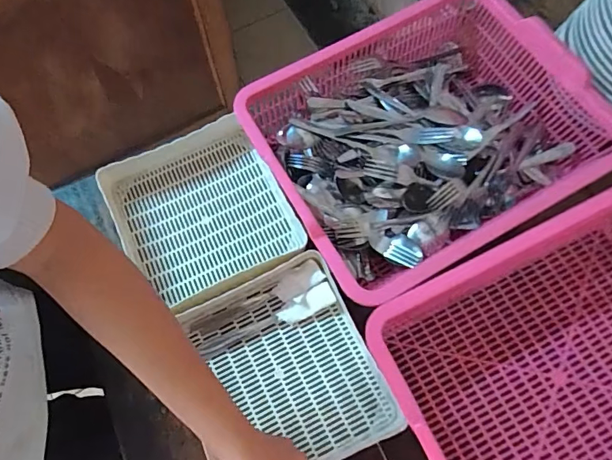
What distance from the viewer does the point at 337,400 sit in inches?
21.06

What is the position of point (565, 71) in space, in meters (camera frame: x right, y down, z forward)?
(0.326, -0.201, 0.570)

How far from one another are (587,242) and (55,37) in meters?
0.933

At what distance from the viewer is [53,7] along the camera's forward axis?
714 millimetres

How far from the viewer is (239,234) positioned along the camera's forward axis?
0.598m

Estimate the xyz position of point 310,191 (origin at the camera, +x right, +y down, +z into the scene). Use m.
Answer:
(0.005, -0.050, 0.571)

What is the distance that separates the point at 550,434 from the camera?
0.532 metres

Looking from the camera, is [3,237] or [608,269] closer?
[3,237]

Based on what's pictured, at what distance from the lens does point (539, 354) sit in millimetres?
558

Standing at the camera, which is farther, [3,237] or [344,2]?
[344,2]

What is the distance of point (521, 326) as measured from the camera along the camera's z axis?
567mm

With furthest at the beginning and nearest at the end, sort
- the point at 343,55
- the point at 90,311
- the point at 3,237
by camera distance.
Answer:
the point at 343,55 > the point at 90,311 > the point at 3,237

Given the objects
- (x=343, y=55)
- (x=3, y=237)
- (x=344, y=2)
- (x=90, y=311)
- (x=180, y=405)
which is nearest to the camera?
(x=3, y=237)

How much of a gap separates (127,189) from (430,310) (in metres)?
0.435

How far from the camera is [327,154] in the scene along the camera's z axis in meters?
0.577

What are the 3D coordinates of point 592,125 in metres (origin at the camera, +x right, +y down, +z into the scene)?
(0.359, -0.133, 0.575)

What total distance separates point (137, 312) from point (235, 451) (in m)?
0.141

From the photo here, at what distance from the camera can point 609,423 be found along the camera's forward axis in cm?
53.7

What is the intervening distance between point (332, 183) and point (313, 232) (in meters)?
0.105

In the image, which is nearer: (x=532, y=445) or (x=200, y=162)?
(x=532, y=445)

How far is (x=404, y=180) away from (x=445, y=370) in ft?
0.757

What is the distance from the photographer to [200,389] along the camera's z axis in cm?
36.4

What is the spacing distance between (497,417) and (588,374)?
12.0 centimetres
